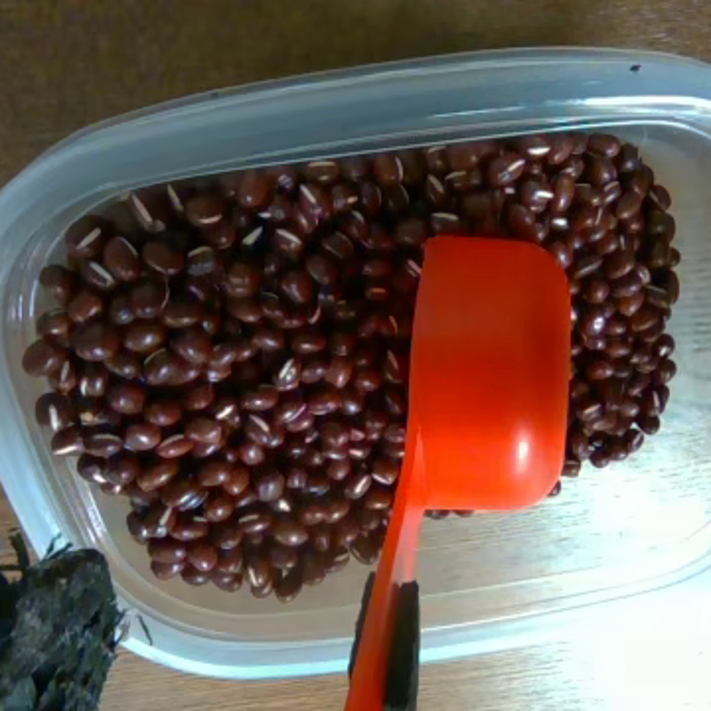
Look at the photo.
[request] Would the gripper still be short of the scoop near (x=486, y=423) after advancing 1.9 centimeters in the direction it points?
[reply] Yes
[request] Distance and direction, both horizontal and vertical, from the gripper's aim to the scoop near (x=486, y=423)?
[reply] Right: 1.0 centimeters; up: 0.9 centimeters
